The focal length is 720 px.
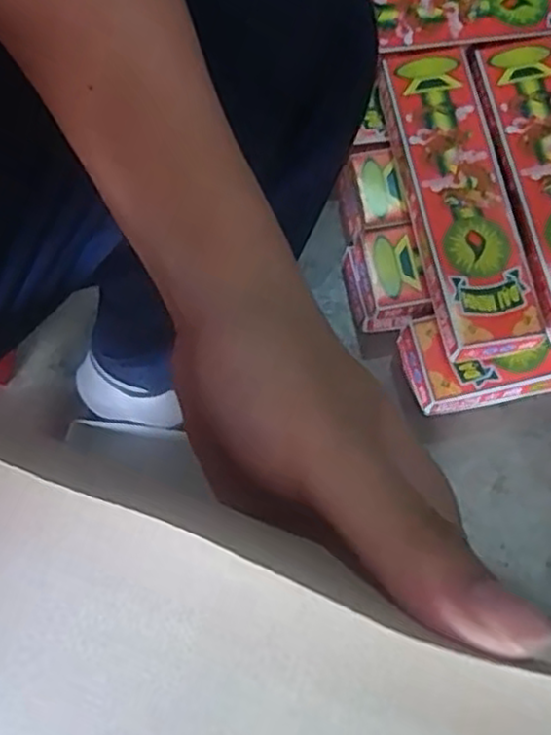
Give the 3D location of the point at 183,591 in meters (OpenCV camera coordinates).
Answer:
(-0.024, 0.057, 0.188)

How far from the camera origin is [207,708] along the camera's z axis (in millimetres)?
184

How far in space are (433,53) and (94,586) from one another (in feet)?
2.252

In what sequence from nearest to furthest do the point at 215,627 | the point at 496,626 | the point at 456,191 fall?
the point at 496,626
the point at 215,627
the point at 456,191

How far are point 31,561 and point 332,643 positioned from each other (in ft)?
0.270

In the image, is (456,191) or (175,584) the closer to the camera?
(175,584)

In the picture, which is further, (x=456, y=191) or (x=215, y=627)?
(x=456, y=191)

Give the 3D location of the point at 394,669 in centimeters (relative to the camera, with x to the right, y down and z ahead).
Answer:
(2.8, 7.1, 17.5)

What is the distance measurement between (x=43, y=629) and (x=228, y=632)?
0.050m

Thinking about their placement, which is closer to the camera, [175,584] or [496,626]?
[496,626]

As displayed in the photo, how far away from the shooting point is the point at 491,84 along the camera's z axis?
0.714m

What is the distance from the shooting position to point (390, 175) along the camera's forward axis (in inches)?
28.97

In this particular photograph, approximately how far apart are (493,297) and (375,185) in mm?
178

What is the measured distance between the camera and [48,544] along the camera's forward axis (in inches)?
7.67

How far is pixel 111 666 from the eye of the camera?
0.190 metres

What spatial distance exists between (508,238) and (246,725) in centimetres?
57.9

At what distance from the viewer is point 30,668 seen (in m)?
0.194

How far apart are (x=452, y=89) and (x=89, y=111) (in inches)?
21.81

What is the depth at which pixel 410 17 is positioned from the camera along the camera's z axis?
735mm

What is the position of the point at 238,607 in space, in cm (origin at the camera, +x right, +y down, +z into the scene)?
(-1.0, 6.0, 18.5)

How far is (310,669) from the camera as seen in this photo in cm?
18.0

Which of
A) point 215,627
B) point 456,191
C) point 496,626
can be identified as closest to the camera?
point 496,626

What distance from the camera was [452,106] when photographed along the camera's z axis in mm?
706
